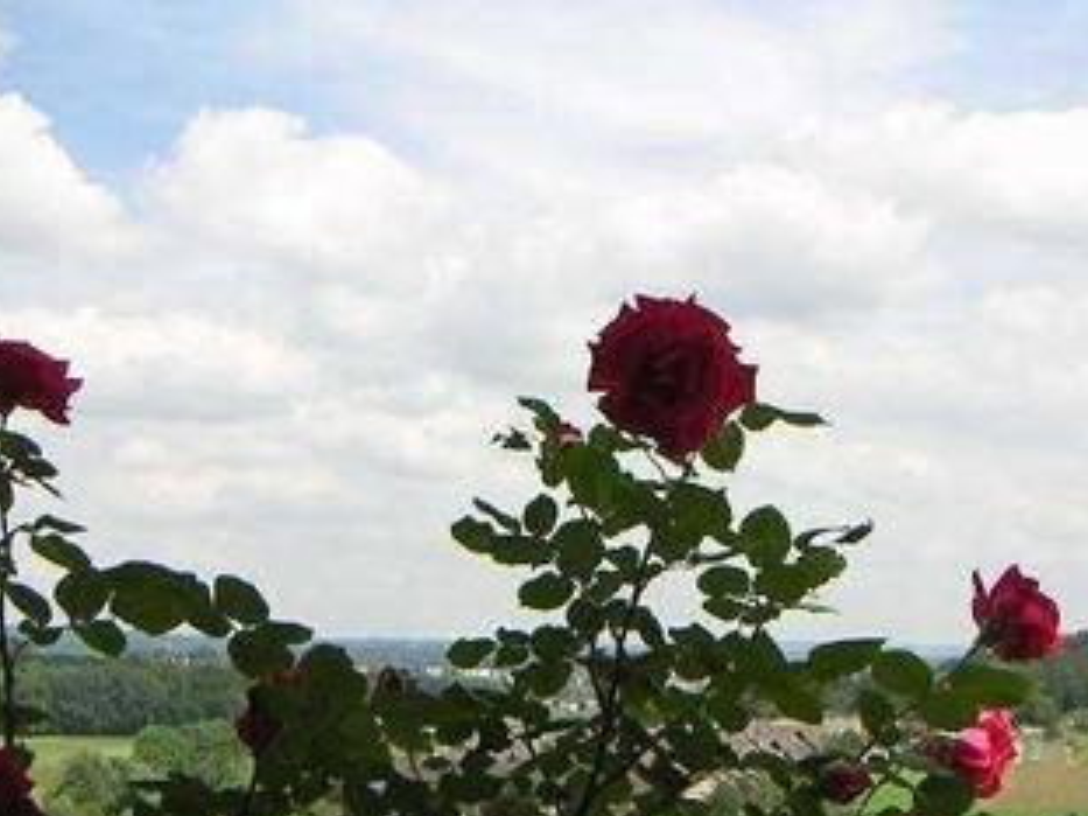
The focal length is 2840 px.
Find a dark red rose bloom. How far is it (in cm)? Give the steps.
Location: (669, 372)
Edges: (603, 330), (732, 411)
Size in the image = sqrt((732 - 603)**2 + (411 - 330)**2) = 152 px
True size ~ 9.0 cm
Depth = focal length * true size / size in the image = 2840 * 9.0 / 152 = 168.2 cm
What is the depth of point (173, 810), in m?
1.675
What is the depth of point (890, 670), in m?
1.679
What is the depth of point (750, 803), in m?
1.682
